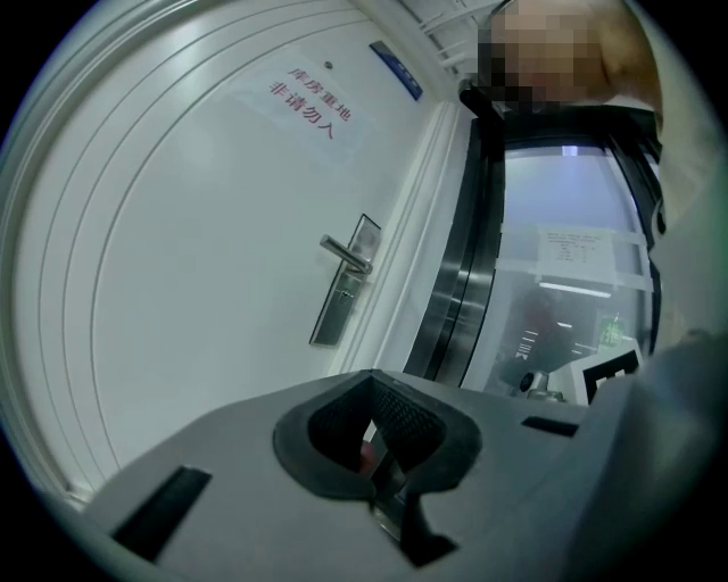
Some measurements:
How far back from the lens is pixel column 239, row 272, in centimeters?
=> 25.6
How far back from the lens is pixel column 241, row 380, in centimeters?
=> 27.4
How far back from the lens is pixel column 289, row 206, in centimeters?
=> 29.1
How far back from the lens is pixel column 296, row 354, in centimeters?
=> 34.6
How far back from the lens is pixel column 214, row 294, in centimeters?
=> 23.4
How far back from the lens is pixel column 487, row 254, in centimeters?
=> 63.1
